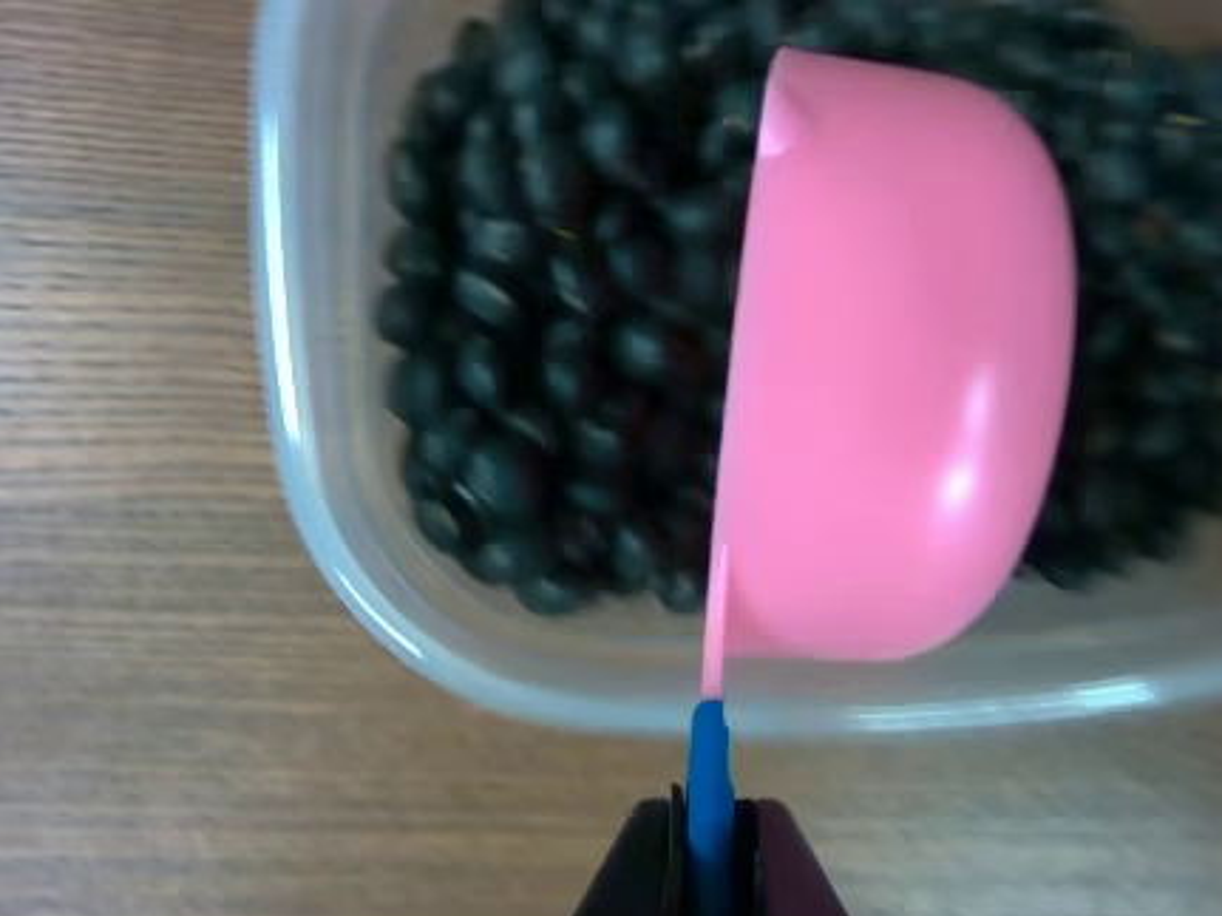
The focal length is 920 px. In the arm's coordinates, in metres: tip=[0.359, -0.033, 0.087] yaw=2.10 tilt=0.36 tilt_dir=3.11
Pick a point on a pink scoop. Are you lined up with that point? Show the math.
Pink scoop: at (866, 353)
Spot straight below the gripper: (623, 617)
Gap right in the image ≈ 0.013 m
Gap up in the image ≈ 0.050 m
Image right, in the arm's axes = (cos(yaw), sin(yaw)) = (cos(2.10), sin(2.10)) = (-0.505, 0.863)
Image up, in the arm's axes = (-sin(yaw), cos(yaw)) = (-0.863, -0.505)
Move = gap right × image right + gap up × image up = 0.013 × (-0.505, 0.863) + 0.050 × (-0.863, -0.505) = (-0.050, -0.014) m
New position = tip + move = (0.359, -0.033) + (-0.050, -0.014) = (0.309, -0.047) m
Length of the move = √((-0.050)² + (-0.014)²) = 0.052 m
Lined up (within 0.02 m)? 0.052 ≥ 0.02, so no
